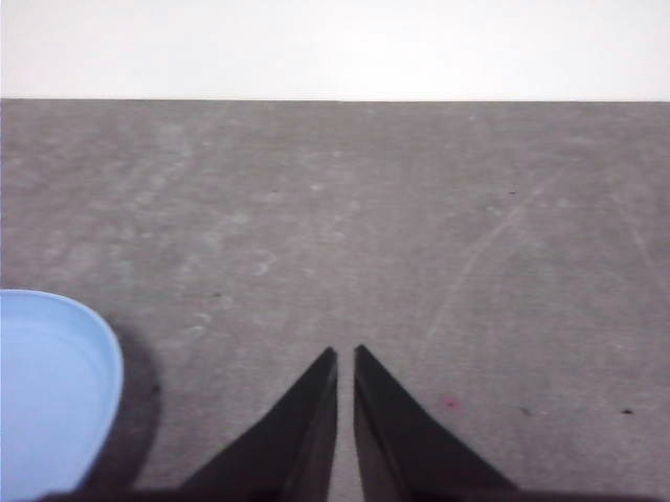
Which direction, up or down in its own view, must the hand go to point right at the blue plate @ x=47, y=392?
down
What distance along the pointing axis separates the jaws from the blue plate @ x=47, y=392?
~10.7cm
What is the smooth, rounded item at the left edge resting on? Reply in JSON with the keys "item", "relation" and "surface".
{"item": "light blue plate", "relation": "on", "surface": "grey-brown surface"}
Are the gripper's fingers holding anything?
No, there is nothing between the fingers.
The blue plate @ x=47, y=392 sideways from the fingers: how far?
left 16.0cm
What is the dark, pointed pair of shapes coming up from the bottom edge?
They look like the two fingers of the gripper.
